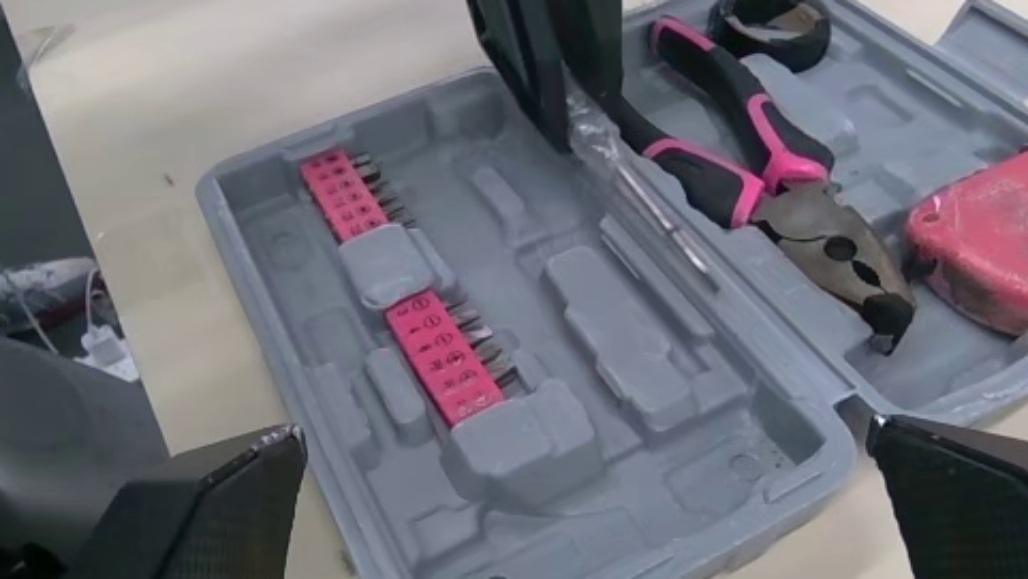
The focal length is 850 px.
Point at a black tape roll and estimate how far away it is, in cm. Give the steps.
Position in the image: (774, 24)
Edge pixels: (711, 11), (827, 42)
Apparent size = sqrt((827 - 711)**2 + (42 - 11)**2) = 120 px
Physical size ~ 4.4 cm
Distance from the camera = focal length * physical size / apparent size = 850 * 4.4 / 120 = 31.2 cm
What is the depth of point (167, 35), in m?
0.381
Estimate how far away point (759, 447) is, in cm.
21.4
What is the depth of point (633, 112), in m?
0.290
